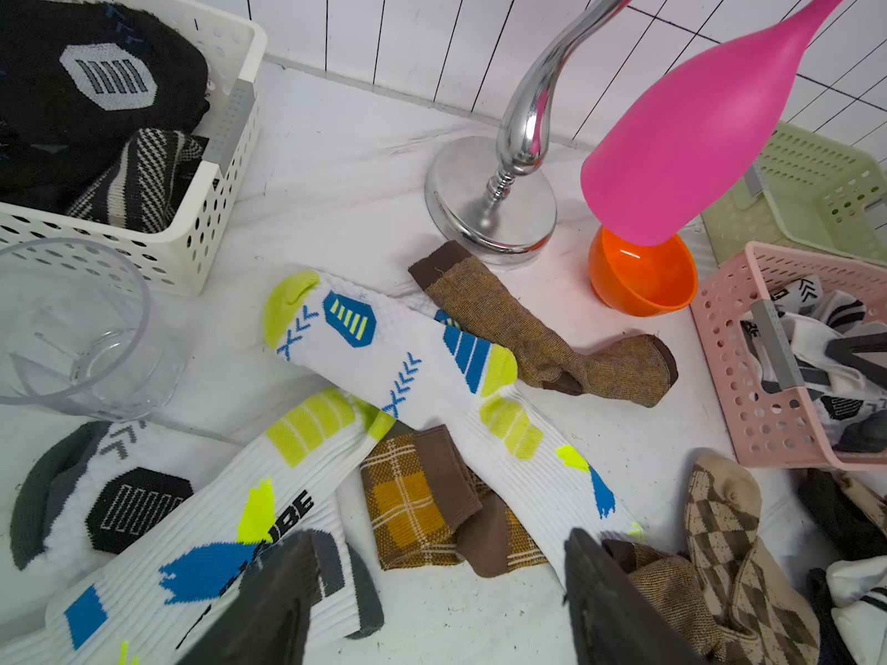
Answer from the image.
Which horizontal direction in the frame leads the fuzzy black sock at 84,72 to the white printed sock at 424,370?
right

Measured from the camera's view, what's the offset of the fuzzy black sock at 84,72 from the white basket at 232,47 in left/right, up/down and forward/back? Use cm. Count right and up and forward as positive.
-7.1, -6.0, -6.0

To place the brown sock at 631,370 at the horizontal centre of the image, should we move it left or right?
left

